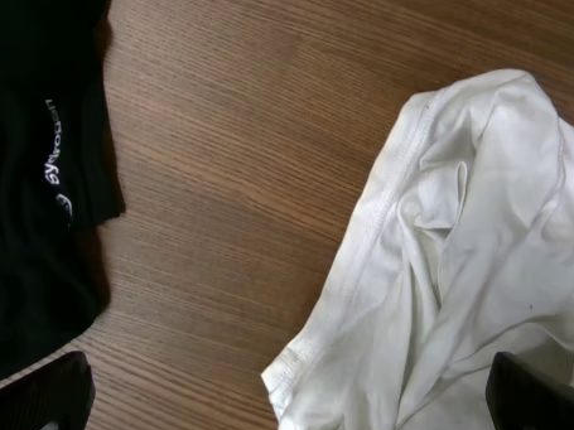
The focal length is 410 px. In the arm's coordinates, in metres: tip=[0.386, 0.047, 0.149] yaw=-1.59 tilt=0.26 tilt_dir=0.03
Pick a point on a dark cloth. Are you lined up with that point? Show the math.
Dark cloth: pixel (3, 182)
Spot straight below the gripper: (294, 232)
Error right in the picture ≈ -0.163 m
Error up in the picture ≈ 0.030 m
Picture right, in the arm's axes = (cos(yaw), sin(yaw)) = (cos(-1.59), sin(-1.59)) = (-0.019, -1.000)
Picture up, in the arm's axes = (-sin(yaw), cos(yaw)) = (1.000, -0.019)
Move = error right · picture right + error up · picture up = -0.163 · (-0.019, -1.000) + 0.030 · (1.000, -0.019) = (0.033, 0.162) m
Goal = tip + move = (0.386, 0.047) + (0.033, 0.162) = (0.419, 0.209) m
Distance to move = √(0.033² + 0.162²) = 0.165 m
Lined up (within 0.02 m)? 0.165 ≥ 0.02, so no
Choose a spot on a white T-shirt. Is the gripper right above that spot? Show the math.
White T-shirt: pixel (487, 266)
Spot straight below the gripper: (294, 232)
Error right in the picture ≈ 0.104 m
Error up in the picture ≈ -0.010 m
Picture right, in the arm's axes = (cos(yaw), sin(yaw)) = (cos(-1.59), sin(-1.59)) = (-0.019, -1.000)
Picture up, in the arm's axes = (-sin(yaw), cos(yaw)) = (1.000, -0.019)
Move = error right · picture right + error up · picture up = 0.104 · (-0.019, -1.000) + (-0.010) · (1.000, -0.019) = (-0.012, -0.104) m
Goal = tip + move = (0.386, 0.047) + (-0.012, -0.104) = (0.374, -0.057) m
Distance to move = √((-0.012)² + (-0.104)²) = 0.105 m
Lined up (within 0.02 m)? 0.105 ≥ 0.02, so no
